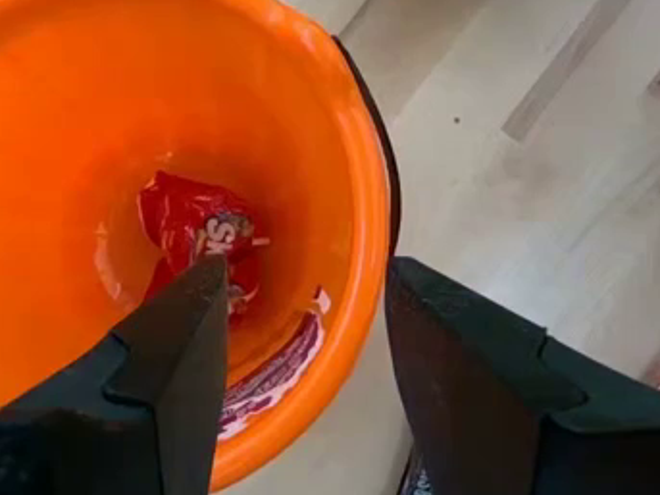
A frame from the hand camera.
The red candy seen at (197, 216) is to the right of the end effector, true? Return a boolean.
False
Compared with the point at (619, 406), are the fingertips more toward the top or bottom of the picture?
The fingertips are closer to the top edge than the point at (619, 406).
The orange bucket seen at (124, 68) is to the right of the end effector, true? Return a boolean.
False
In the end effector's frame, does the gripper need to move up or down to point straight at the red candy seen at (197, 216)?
It's down in the gripper's frame.
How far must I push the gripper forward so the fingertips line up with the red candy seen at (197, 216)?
It's 167mm.
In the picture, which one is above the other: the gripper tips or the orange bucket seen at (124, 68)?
In the picture, the orange bucket seen at (124, 68) is above the gripper tips.
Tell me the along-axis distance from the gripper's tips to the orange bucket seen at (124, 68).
It's 150mm.
